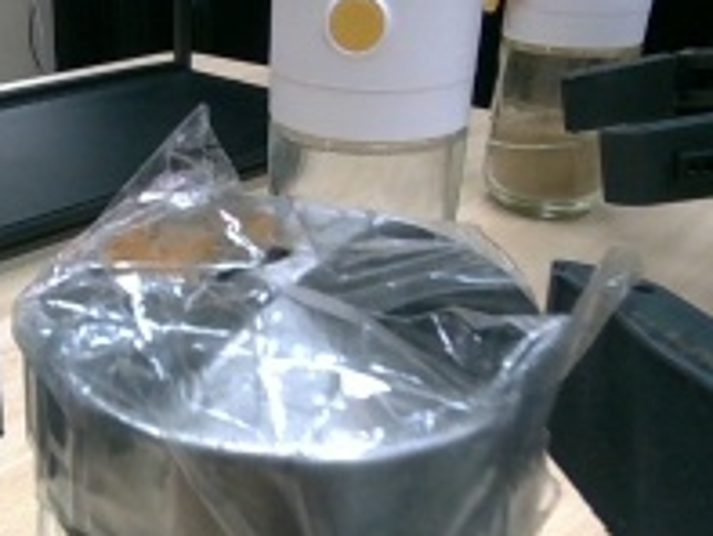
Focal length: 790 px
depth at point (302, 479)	2.5 inches.
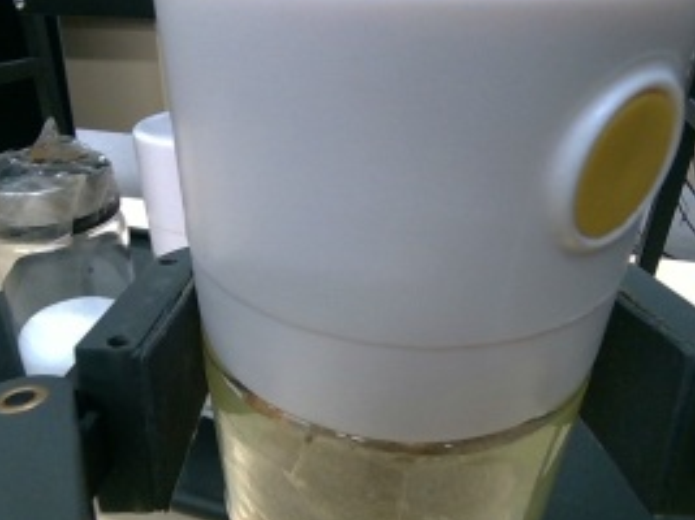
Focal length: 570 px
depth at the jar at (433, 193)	1.6 inches.
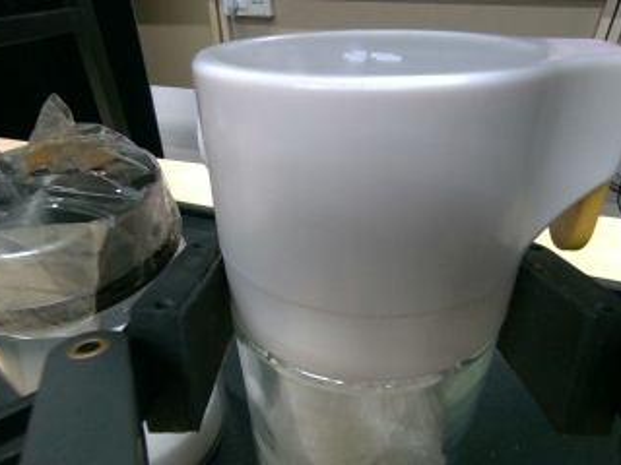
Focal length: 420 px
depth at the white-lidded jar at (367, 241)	1.8 inches.
